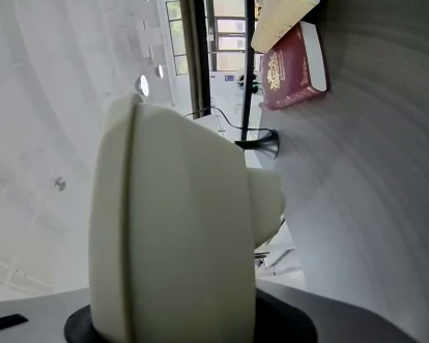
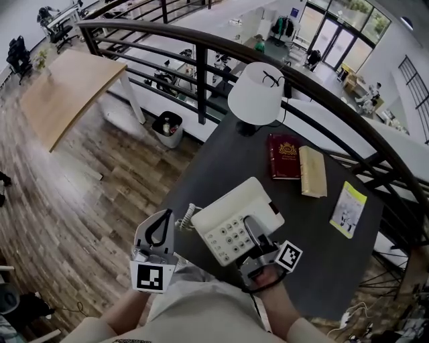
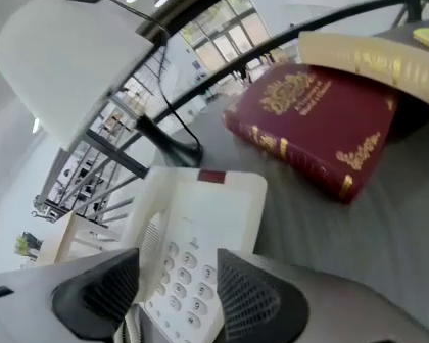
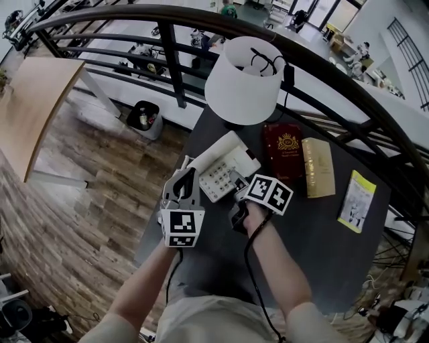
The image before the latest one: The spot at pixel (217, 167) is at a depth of 275 millimeters.
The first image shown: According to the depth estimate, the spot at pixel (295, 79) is 312 millimeters from the camera.
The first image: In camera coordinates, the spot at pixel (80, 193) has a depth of 2584 millimeters.
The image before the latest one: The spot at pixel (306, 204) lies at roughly 164 millimeters from the camera.
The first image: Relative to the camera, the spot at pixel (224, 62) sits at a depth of 6985 millimeters.
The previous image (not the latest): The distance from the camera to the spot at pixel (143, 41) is 147 millimeters.
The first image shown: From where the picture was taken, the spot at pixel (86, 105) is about 2932 millimeters away.
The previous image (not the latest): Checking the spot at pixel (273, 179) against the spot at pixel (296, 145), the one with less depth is the spot at pixel (296, 145).
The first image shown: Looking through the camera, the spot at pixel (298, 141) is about 393 millimeters away.
